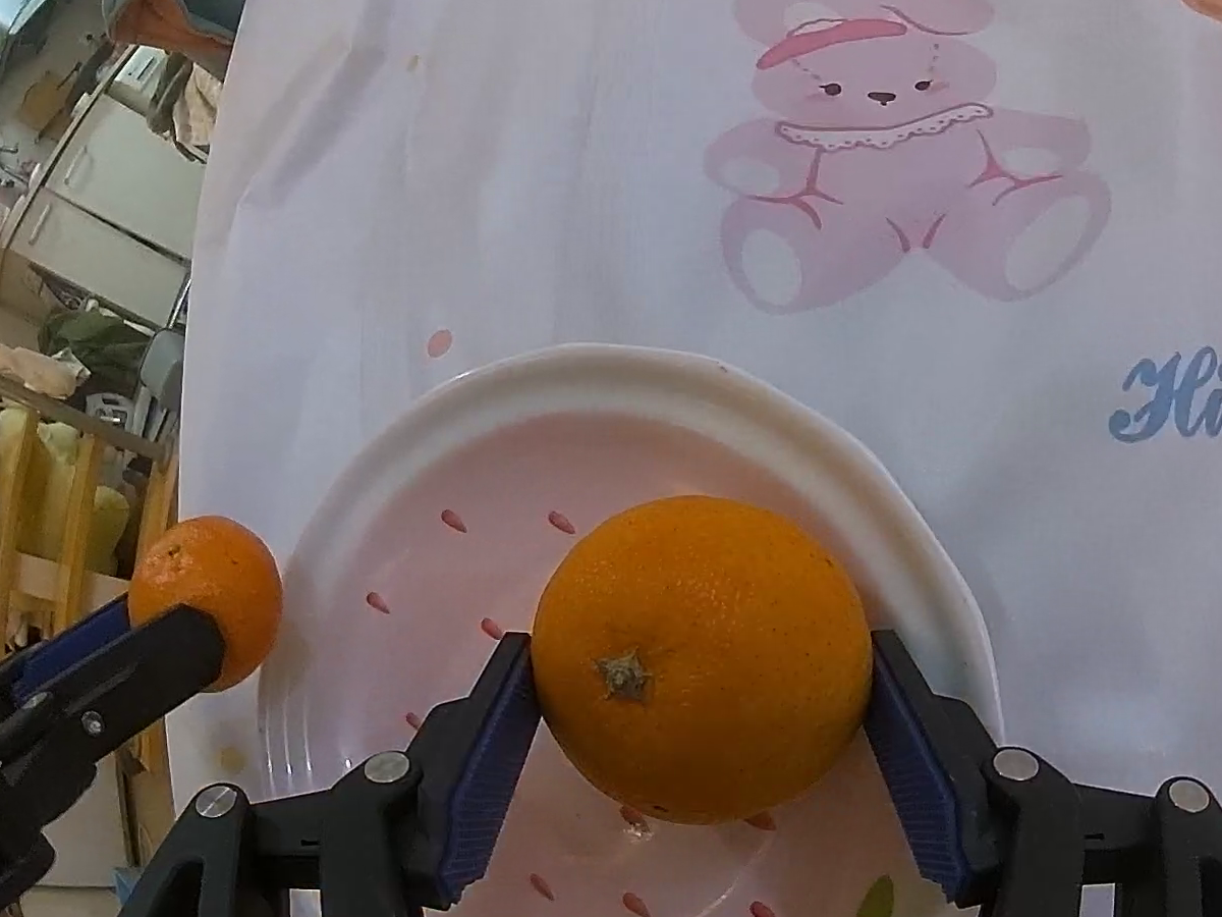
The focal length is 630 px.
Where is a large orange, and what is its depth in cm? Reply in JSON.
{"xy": [698, 636], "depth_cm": 8.9}
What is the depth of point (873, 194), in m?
0.15
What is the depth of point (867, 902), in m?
0.11
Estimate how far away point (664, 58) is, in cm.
18.9
